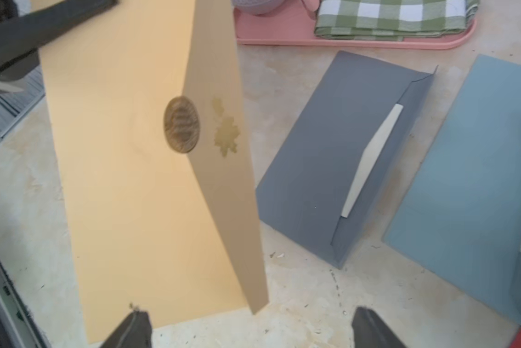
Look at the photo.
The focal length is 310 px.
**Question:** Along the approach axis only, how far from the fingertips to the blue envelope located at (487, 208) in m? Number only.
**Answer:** 0.148

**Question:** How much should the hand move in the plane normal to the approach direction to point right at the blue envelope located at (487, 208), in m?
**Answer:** 0.196 right, 0.076 down

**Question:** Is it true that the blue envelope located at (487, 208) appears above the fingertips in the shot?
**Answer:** yes

